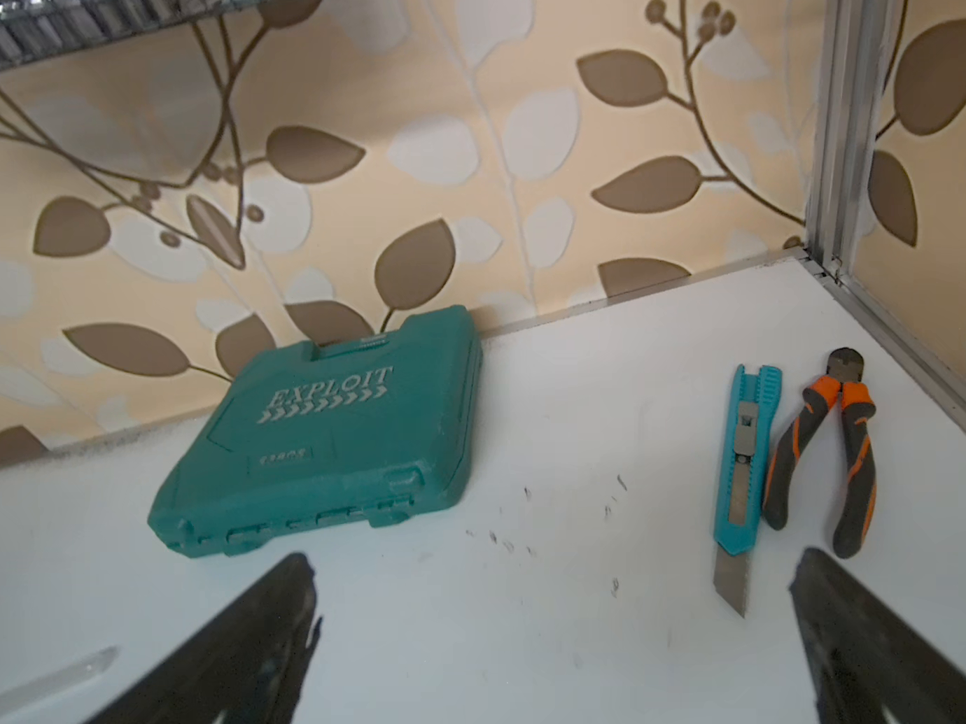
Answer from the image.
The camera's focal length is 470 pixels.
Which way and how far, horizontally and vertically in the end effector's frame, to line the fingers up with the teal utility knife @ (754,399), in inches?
6 right, then 5 down
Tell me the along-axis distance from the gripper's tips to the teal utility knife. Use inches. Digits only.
9
